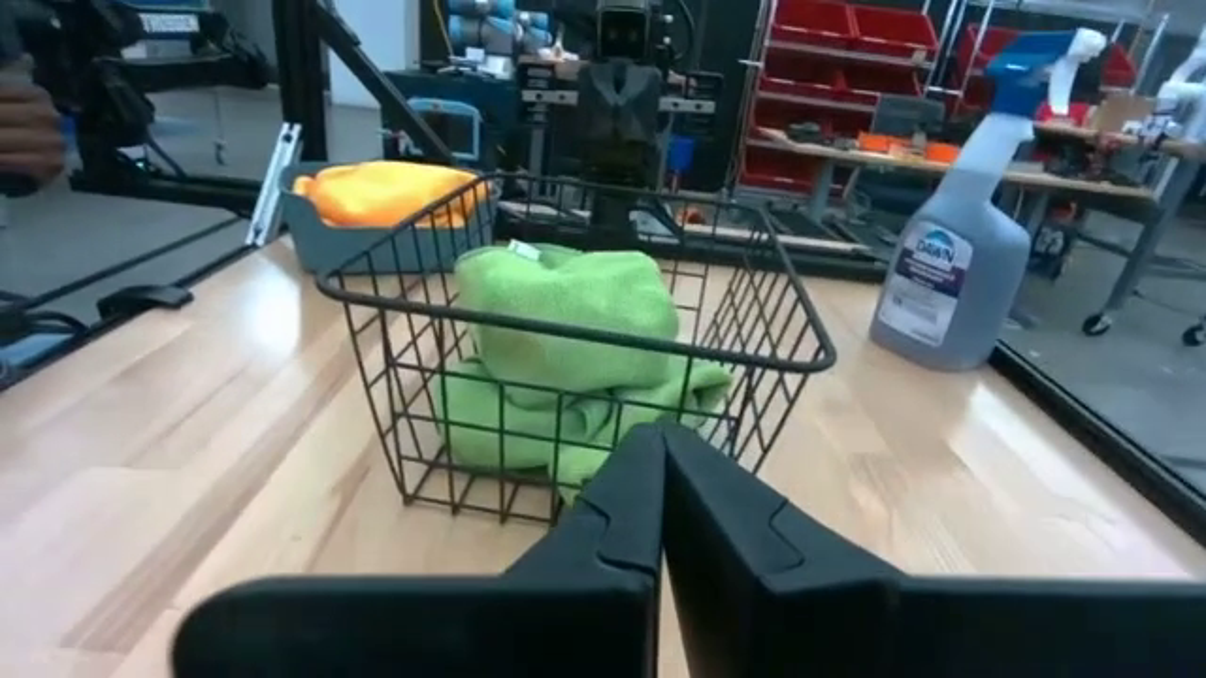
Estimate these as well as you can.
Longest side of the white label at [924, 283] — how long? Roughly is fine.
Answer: 9 cm
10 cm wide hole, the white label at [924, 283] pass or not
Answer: yes
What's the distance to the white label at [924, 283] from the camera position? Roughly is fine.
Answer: 52 cm
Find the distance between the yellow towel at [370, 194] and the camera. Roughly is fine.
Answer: 56 cm
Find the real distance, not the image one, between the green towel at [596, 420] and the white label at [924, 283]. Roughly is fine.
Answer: 35 cm
